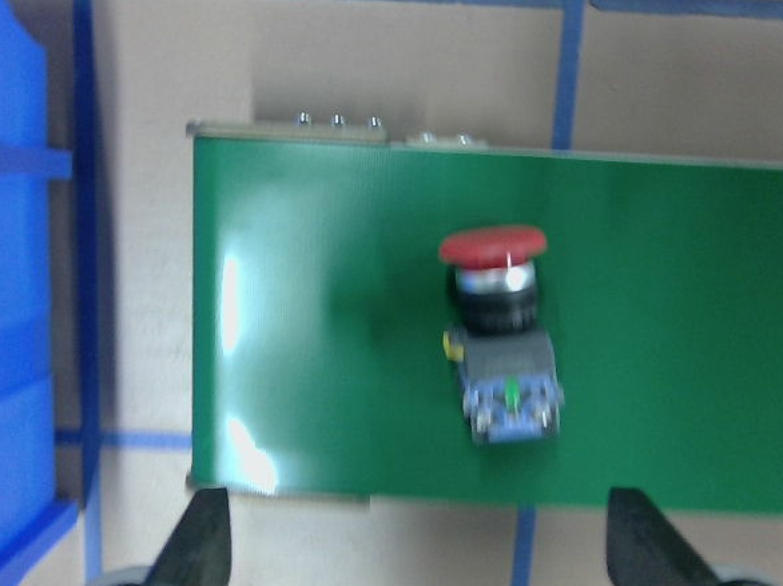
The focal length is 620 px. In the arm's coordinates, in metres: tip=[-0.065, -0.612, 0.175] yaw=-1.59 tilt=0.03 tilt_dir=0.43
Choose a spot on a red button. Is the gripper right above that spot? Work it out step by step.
Red button: at (504, 246)
Going straight down, the gripper lands at: (410, 395)
Offset right in the picture ≈ 0.037 m
Offset up in the picture ≈ 0.062 m
Picture right, in the arm's axes = (cos(yaw), sin(yaw)) = (cos(-1.59), sin(-1.59)) = (-0.019, -1.000)
Picture up, in the arm's axes = (-sin(yaw), cos(yaw)) = (1.000, -0.019)
Move = offset right × picture right + offset up × picture up = 0.037 × (-0.019, -1.000) + 0.062 × (1.000, -0.019) = (0.061, -0.038) m
Target = tip + move = (-0.065, -0.612) + (0.061, -0.038) = (-0.004, -0.650) m
Length of the move = √(0.061² + (-0.038)²) = 0.072 m
Lined up (within 0.02 m)? 0.072 ≥ 0.02, so no
